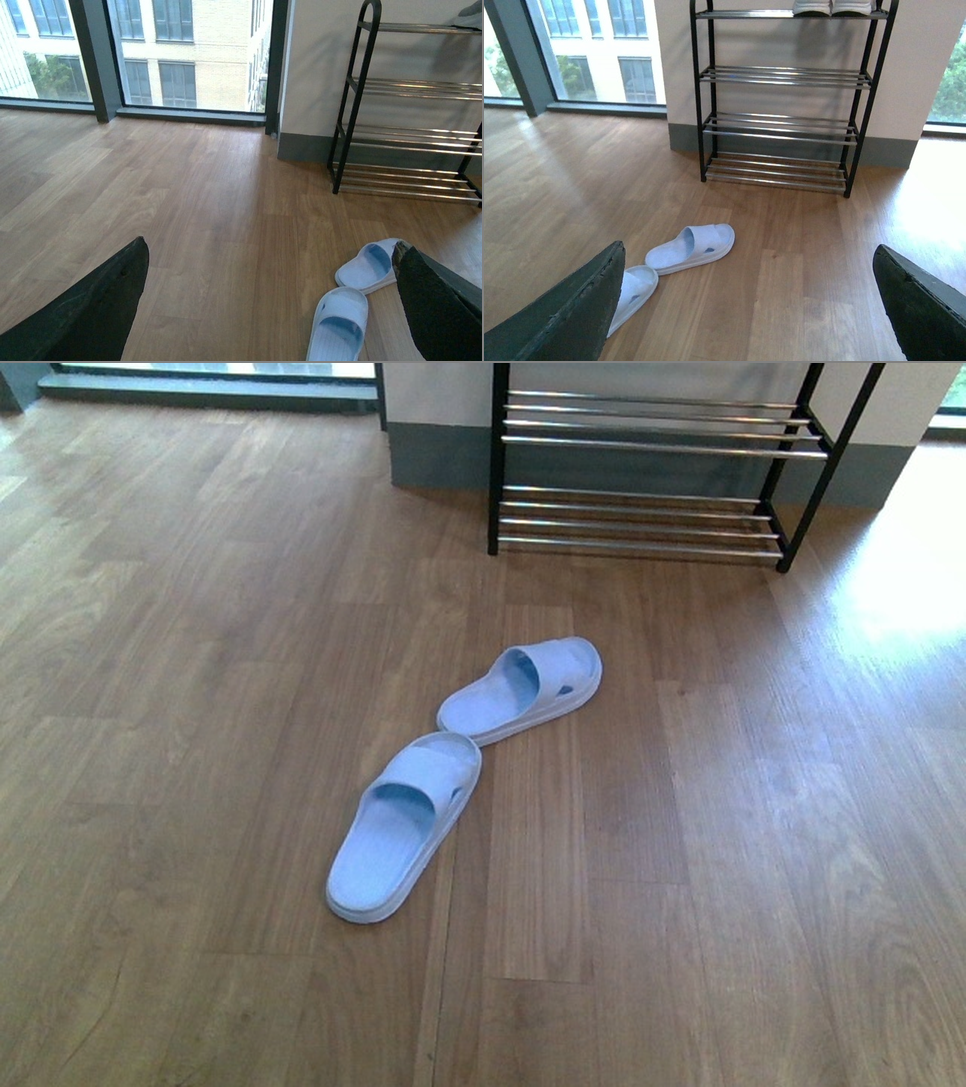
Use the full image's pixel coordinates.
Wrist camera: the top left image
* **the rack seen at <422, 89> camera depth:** 97 centimetres.
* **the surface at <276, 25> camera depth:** 124 centimetres.
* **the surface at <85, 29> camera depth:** 142 centimetres.
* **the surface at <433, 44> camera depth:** 91 centimetres.
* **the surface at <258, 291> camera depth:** 70 centimetres.
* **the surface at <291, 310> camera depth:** 66 centimetres.
